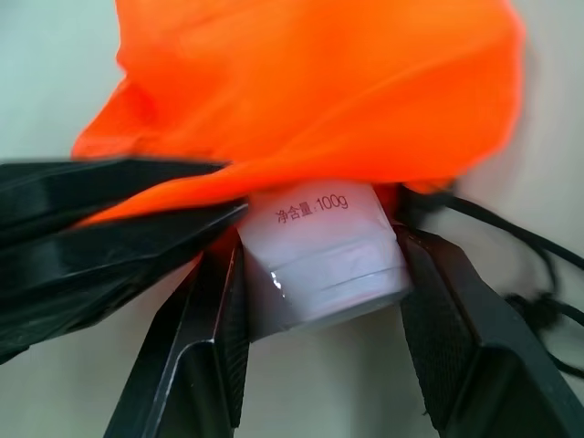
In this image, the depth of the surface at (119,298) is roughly 2.6 in.
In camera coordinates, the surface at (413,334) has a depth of 3.0 in.
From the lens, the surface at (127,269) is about 2.4 in away.
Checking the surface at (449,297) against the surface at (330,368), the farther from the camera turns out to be the surface at (330,368).
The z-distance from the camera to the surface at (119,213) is 2.5 in.
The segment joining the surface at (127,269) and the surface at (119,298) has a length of 0.3 in.
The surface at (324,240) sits 2.9 in from the camera.
